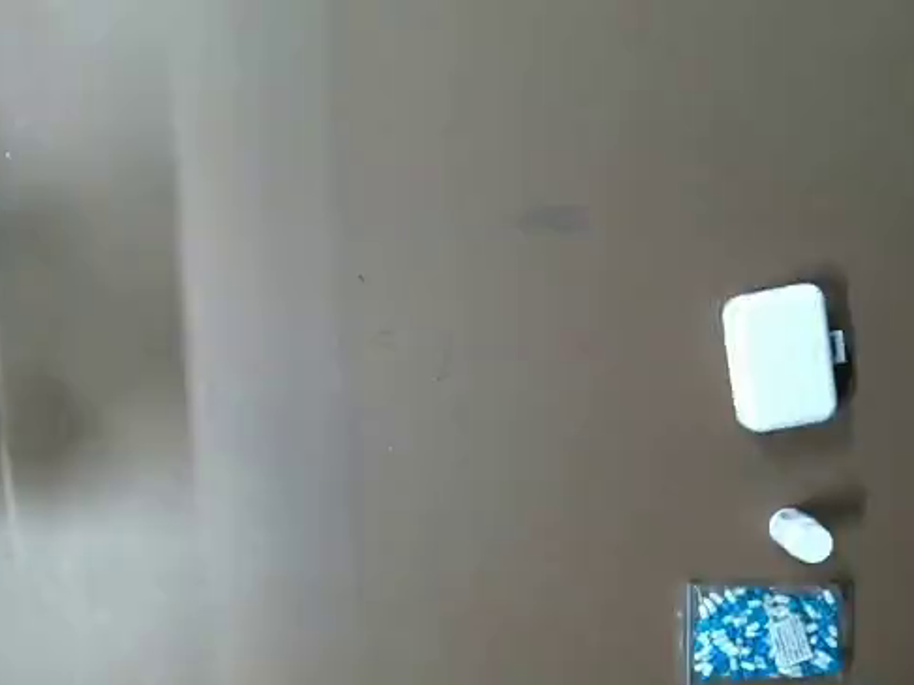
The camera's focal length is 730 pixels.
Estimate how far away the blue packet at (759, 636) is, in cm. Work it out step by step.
True size ≈ 13.6 cm
Endpoints: (689, 636), (847, 636)
Size in pixels = 847 - 689 = 158 px
Depth = focal length * true size / size in pixels = 730 * 13.6 / 158 = 62.8 cm
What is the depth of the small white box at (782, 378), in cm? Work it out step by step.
True size ≈ 10.8 cm
Endpoints: (771, 289), (789, 427)
Size in pixels = sqrt((789 - 771)^2 + (427 - 289)^2) = 139 px
Depth = focal length * true size / size in pixels = 730 * 10.8 / 139 = 56.7 cm
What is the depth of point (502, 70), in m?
0.565
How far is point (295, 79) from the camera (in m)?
0.568
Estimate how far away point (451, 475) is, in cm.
61.4
